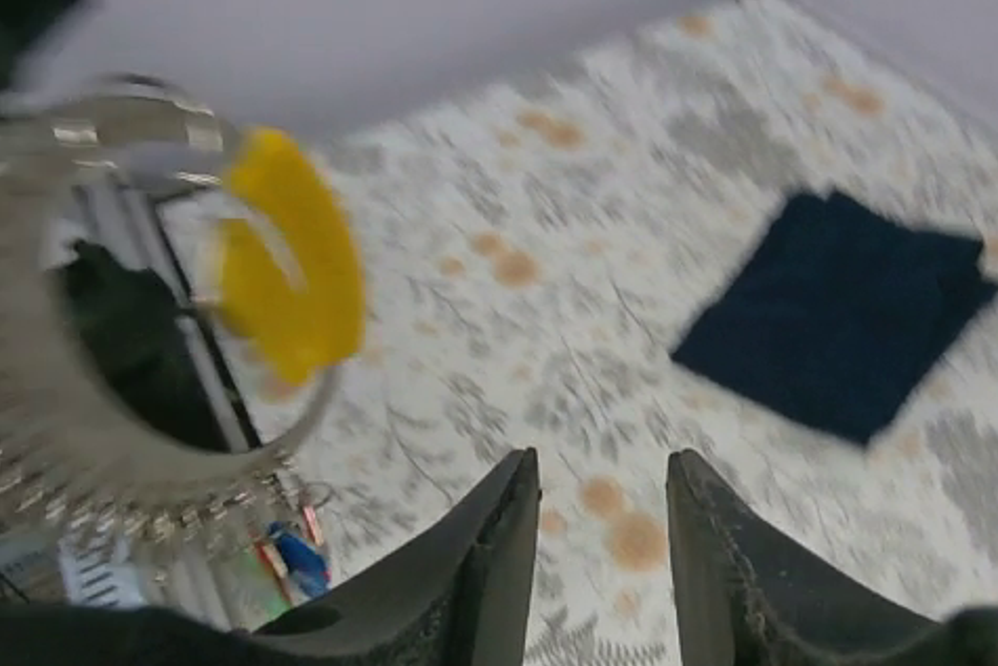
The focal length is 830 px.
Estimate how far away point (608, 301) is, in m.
0.66
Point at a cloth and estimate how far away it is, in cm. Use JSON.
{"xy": [845, 305], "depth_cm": 60.3}
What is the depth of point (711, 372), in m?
0.60
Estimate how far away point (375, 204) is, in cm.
73.0
